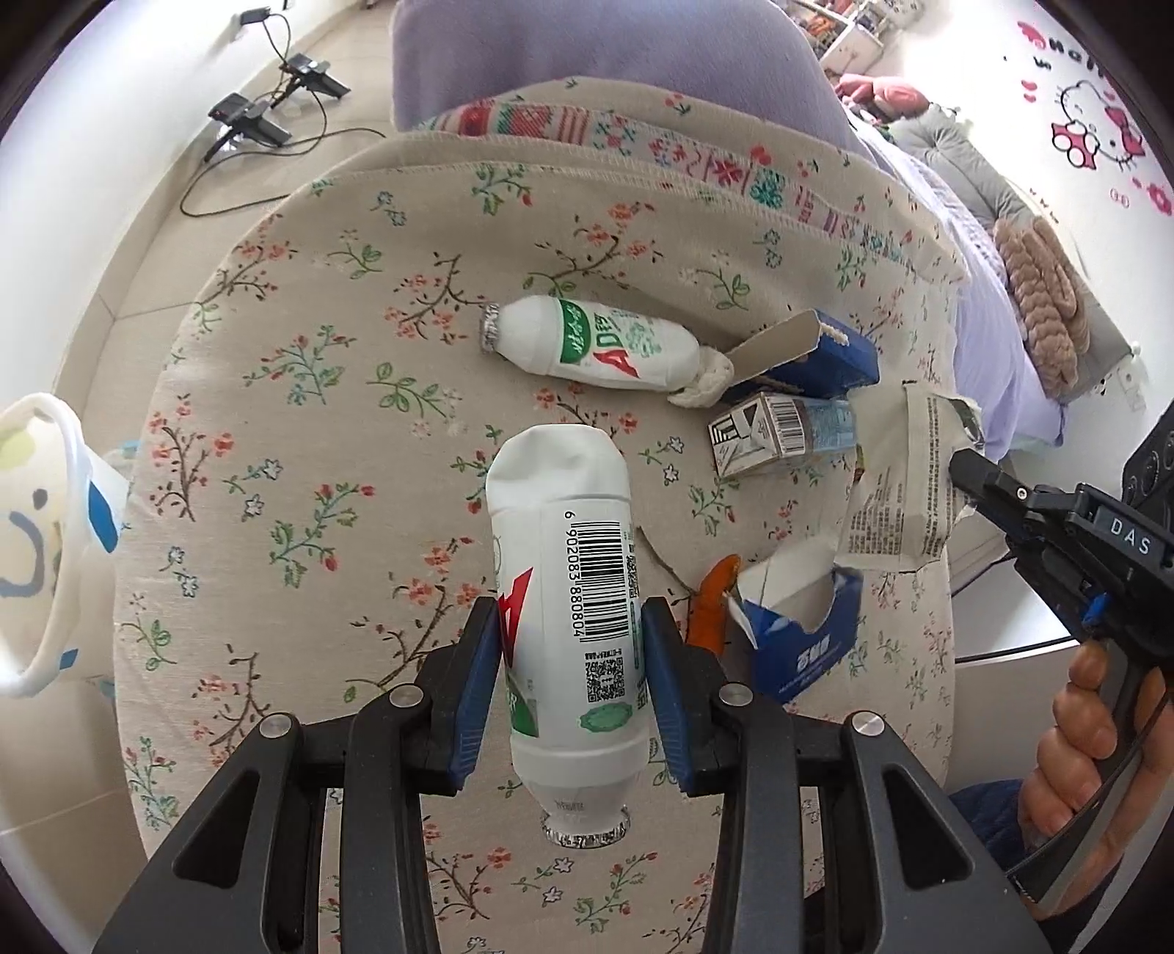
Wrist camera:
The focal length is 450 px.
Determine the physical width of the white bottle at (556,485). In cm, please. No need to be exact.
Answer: It's about 3 cm across.
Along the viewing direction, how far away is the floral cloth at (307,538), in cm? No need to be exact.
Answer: That's 17 cm.
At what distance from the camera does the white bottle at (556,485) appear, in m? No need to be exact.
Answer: I'd estimate 0.11 m.
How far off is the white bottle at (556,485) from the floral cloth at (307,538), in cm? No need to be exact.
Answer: That's roughly 13 cm.
